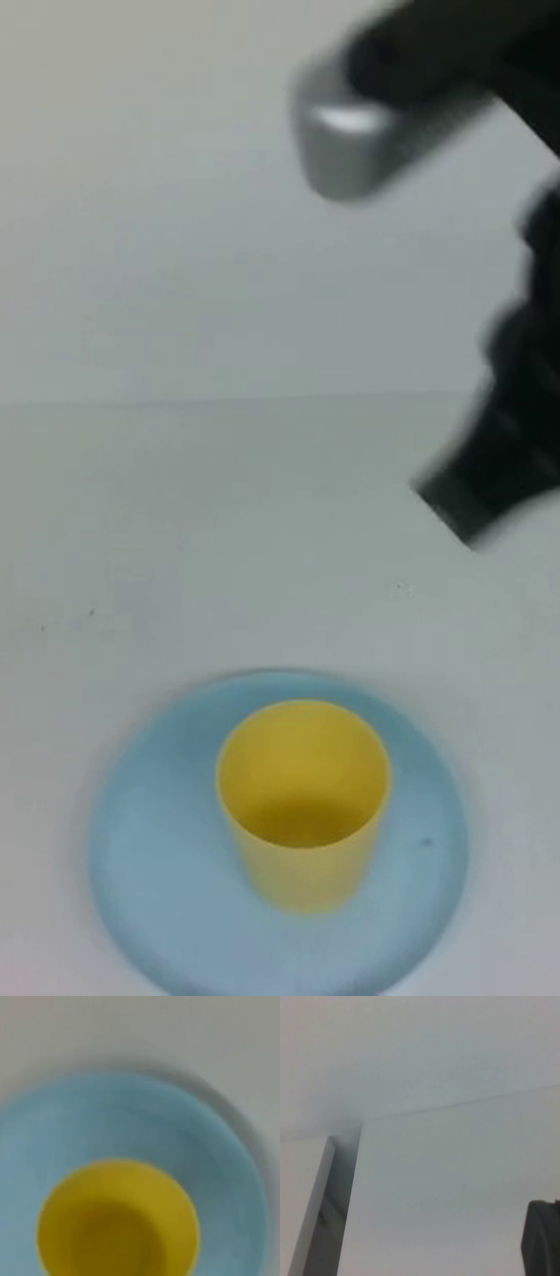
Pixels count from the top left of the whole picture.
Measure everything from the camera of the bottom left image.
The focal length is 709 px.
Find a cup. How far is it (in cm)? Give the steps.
Position in the image: (115, 1234)
Endpoints: (37, 1236), (199, 1236)
Span in pixels = 199 − 37 = 162 px
True span ≈ 9.2 cm
Depth = focal length × true span / span in pixels = 709 × 9.2 / 162 = 40.3 cm
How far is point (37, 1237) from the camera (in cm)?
39.6
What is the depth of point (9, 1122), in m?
0.410
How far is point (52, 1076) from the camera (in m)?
0.414
